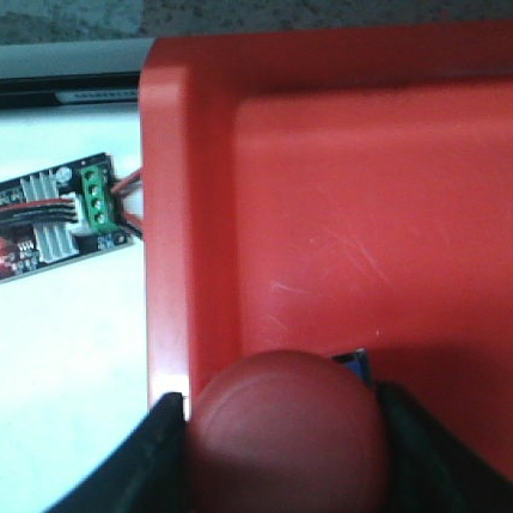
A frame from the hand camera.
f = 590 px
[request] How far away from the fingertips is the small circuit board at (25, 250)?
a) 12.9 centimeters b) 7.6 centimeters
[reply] a
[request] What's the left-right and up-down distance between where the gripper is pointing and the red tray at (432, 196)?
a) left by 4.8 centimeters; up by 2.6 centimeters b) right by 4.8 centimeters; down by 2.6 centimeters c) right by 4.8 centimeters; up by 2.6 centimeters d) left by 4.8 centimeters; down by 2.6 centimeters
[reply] c
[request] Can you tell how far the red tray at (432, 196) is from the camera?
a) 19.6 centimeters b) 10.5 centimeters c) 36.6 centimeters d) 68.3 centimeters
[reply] a
